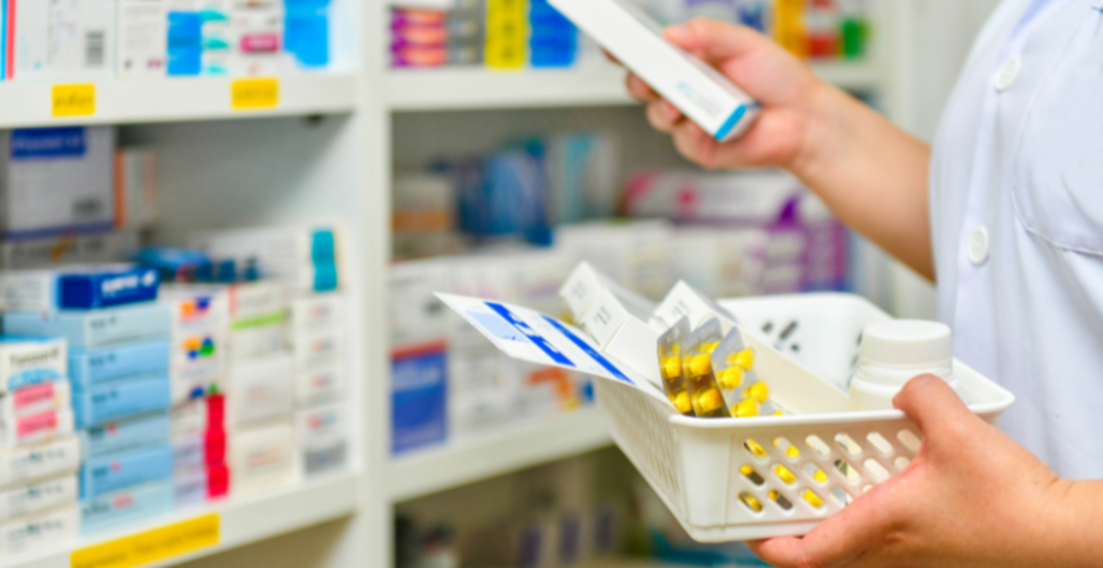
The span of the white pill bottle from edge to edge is 6 centimeters.
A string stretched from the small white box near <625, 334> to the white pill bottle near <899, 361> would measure 16 centimeters.
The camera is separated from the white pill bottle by 89 centimeters.
